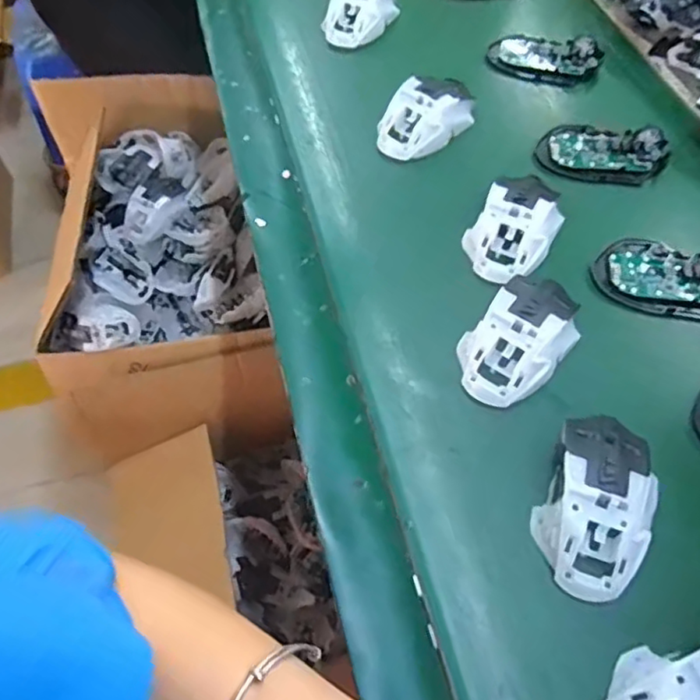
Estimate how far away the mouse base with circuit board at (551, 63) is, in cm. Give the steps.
Edge pixels: (485, 58), (601, 62)
Actual size: about 12.2 cm
Size in pixels = sqrt((601 - 485)^2 + (62 - 58)^2) = 116 px
Focal length: about 610 px
Distance = focal length * actual size / size in pixels = 610 * 12.2 / 116 = 64.2 cm
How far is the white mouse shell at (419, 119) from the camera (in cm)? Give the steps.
Edge pixels: (378, 122), (474, 122)
Actual size: about 9.1 cm
Size in pixels = 474 - 378 = 96 px
Distance = focal length * actual size / size in pixels = 610 * 9.1 / 96 = 57.8 cm
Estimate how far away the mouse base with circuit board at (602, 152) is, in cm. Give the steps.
Edge pixels: (533, 154), (669, 156)
Actual size: about 12.5 cm
Size in pixels = sqrt((669 - 533)^2 + (156 - 154)^2) = 136 px
Distance = focal length * actual size / size in pixels = 610 * 12.5 / 136 = 56.1 cm
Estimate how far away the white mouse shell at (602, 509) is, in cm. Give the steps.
Edge pixels: (594, 415), (594, 603)
Actual size: about 11.8 cm
Size in pixels = 603 - 415 = 188 px
Distance = focal length * actual size / size in pixels = 610 * 11.8 / 188 = 38.3 cm
